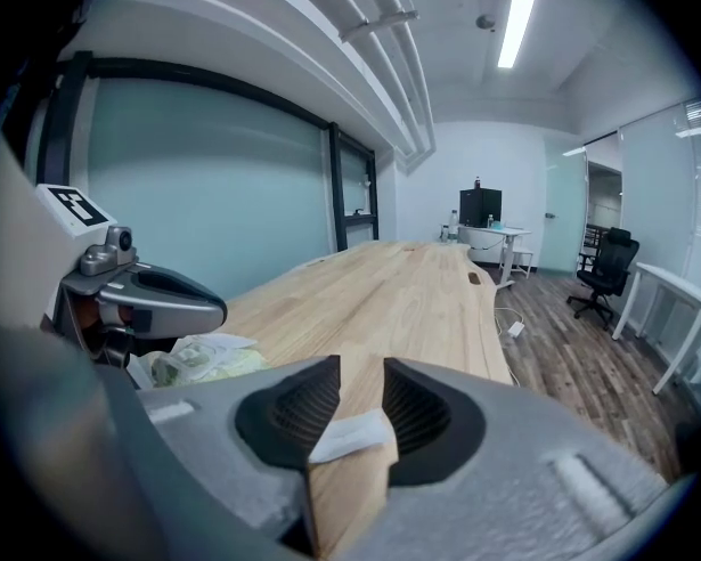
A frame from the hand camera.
Question: What depth does the camera see the light wooden table at column 410, row 294 at, in centimetres? Reply in plain English.
Answer: The depth at the light wooden table at column 410, row 294 is 44.8 cm.

Question: please estimate depth for point column 361, row 412
Measure in centimetres. Reply in plain English.
Answer: Relative to the camera, point column 361, row 412 sits at a depth of 18.0 cm.

Question: how much deeper in the frame is point column 275, row 302 than the white wet wipe at column 352, row 433
Measure in centimetres. Reply in plain English.
Answer: Seen from the camera, point column 275, row 302 lies further off than the white wet wipe at column 352, row 433 by about 31.0 cm.

Question: Identify whichever of point column 502, row 303 and point column 226, row 358 lies farther from the camera. Reply in plain English.
Answer: Depth comparison of point column 502, row 303 and point column 226, row 358: the farther is point column 502, row 303.

Question: What's the depth of point column 409, row 216 in this frame, in centimetres? Reply in plain English.
Answer: By my estimate, point column 409, row 216 is 288.8 cm from the camera.

Question: depth check: point column 376, row 195 vs point column 215, row 273, which is farther
Reply in plain English.
Answer: Of point column 376, row 195 and point column 215, row 273, the more distant from the viewpoint is point column 376, row 195.

